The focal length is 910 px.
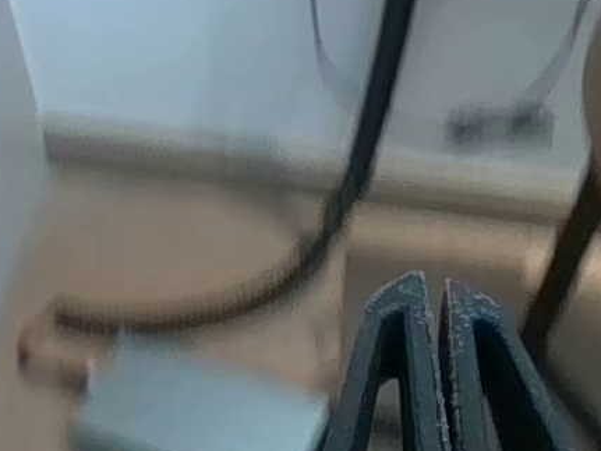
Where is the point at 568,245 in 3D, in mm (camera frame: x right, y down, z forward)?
(223, 17, 743)

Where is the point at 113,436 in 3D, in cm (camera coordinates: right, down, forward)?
(-15.7, 17.8, 75.8)

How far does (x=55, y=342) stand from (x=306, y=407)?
26.9 centimetres

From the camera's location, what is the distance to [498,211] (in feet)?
3.204

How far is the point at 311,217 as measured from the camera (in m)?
0.989

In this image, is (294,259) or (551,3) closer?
(551,3)

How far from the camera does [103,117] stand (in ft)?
3.128

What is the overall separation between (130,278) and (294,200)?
0.198 meters

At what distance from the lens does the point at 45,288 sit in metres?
0.916

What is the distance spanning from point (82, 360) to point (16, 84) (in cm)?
26.6

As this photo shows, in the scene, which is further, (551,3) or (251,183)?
(251,183)

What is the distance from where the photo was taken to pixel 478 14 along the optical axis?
802 mm

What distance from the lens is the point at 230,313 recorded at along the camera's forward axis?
0.900 meters

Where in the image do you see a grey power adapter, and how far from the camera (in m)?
(198,427), 0.752 m

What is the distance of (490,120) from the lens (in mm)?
887

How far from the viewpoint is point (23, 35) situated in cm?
88.9

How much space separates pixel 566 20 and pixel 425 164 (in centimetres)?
21.3
